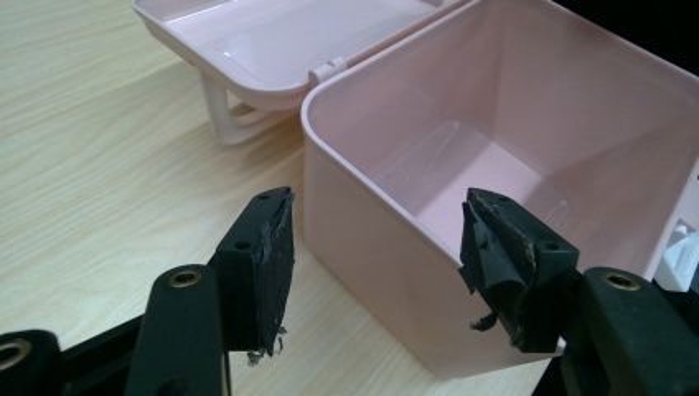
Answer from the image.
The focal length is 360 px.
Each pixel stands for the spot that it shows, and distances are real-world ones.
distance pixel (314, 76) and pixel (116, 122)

21.9 centimeters

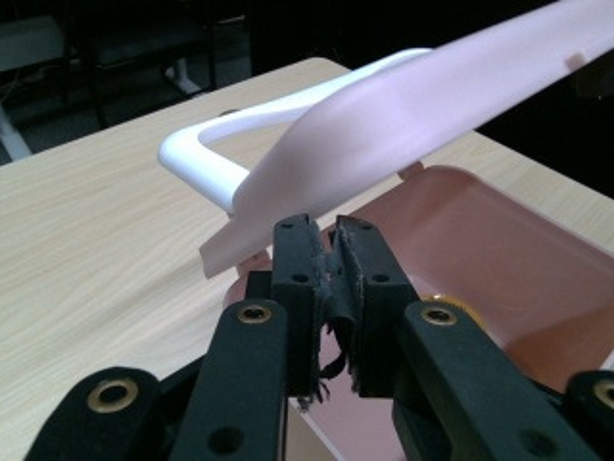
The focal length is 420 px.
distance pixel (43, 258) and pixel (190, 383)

39.8 centimeters

